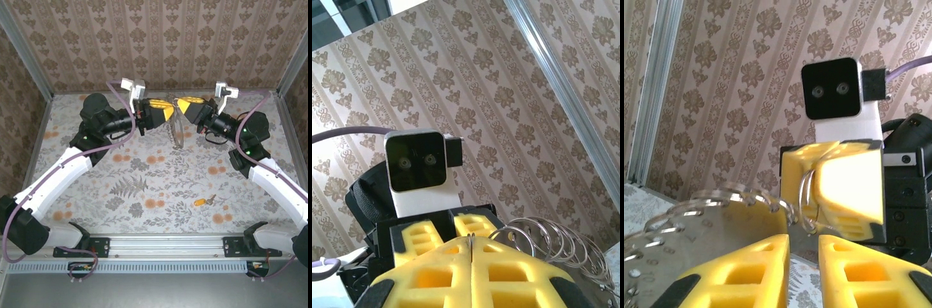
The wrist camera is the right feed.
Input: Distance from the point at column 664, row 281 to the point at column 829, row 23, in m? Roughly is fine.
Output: approximately 0.65 metres
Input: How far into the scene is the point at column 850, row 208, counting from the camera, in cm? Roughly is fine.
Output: approximately 10 centimetres
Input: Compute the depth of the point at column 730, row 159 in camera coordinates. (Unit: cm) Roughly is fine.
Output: approximately 77 centimetres
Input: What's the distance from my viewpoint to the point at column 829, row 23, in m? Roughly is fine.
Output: approximately 0.60 metres
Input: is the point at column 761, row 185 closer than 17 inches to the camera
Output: no
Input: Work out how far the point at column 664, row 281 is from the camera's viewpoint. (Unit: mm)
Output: approximately 100 millimetres
